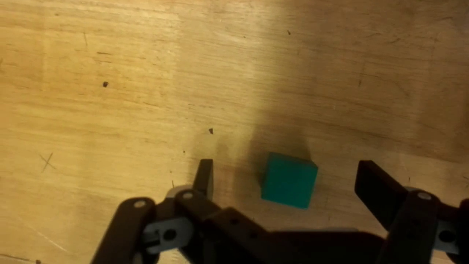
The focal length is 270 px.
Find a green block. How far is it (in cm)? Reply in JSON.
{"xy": [292, 171], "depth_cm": 18.8}
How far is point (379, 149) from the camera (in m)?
0.21
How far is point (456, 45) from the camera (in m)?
0.19
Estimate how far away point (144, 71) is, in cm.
21.2
